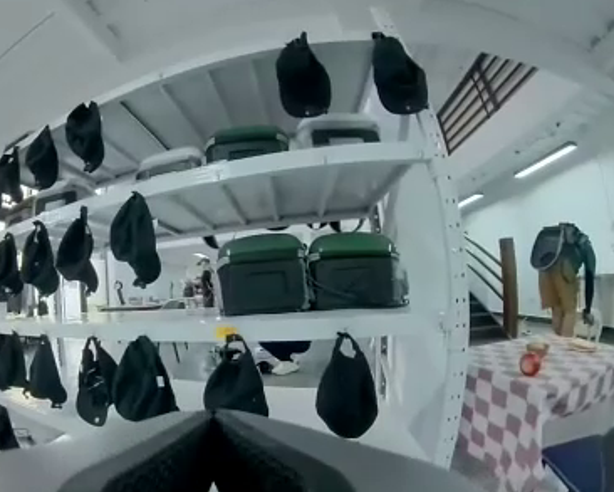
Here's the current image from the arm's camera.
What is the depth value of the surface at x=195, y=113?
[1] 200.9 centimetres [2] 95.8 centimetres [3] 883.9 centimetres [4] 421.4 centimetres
2
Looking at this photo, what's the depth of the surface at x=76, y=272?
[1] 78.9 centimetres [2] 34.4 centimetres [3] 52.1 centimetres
3
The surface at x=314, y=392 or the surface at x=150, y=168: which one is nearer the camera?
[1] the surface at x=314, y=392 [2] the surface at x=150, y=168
2
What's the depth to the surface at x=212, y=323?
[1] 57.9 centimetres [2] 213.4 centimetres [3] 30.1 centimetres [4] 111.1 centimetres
1
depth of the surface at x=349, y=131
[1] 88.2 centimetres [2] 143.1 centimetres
1
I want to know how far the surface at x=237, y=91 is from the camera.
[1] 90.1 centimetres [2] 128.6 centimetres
1
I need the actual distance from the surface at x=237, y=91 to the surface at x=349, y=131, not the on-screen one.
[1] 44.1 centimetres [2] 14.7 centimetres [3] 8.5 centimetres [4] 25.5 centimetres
1
